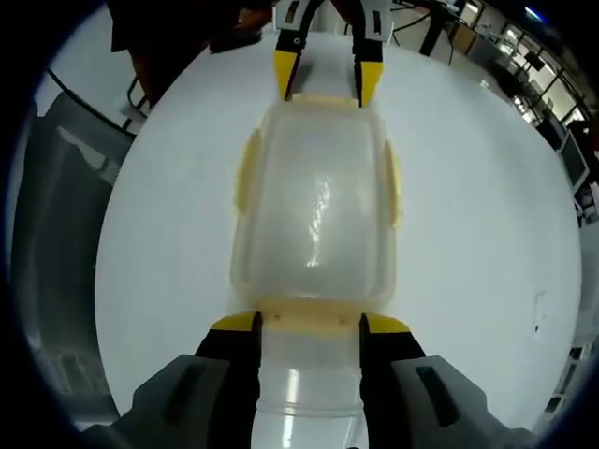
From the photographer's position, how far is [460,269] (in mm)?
128

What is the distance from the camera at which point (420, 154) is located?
0.512 ft

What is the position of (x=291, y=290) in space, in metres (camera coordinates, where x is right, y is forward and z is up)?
(-0.010, 0.124, -0.041)

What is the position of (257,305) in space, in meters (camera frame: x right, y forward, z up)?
(-0.034, 0.125, -0.053)

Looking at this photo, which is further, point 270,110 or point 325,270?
point 270,110

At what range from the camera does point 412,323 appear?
11.9 cm

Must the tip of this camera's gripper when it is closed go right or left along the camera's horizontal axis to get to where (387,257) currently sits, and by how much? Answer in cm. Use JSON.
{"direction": "right", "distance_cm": 4.5}

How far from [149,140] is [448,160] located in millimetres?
342

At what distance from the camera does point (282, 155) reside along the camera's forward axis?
5.92 inches

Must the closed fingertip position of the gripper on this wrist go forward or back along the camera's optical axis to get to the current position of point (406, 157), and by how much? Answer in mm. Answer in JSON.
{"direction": "forward", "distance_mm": 27}

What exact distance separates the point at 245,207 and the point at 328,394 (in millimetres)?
153

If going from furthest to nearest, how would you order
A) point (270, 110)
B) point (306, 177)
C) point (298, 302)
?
point (270, 110), point (306, 177), point (298, 302)

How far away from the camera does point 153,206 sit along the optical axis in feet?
0.48

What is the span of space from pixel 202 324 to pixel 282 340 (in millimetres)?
61

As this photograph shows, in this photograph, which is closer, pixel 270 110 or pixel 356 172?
pixel 356 172

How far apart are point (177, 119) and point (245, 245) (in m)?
0.19

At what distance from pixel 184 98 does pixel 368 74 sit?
22.9 centimetres

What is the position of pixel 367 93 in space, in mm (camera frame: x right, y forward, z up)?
(54, 141, 120)

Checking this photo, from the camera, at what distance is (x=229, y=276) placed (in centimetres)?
12.9

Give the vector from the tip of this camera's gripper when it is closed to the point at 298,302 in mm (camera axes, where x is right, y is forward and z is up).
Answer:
(-17, -5, 6)

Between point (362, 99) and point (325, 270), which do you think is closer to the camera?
point (325, 270)

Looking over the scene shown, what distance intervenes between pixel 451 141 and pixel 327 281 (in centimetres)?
20.2

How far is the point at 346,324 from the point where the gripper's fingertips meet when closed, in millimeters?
20

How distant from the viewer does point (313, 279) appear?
4.95 inches

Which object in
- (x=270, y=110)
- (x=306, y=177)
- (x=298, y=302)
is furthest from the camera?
(x=270, y=110)

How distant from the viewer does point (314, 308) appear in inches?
4.73

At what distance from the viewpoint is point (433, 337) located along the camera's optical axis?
0.11 metres
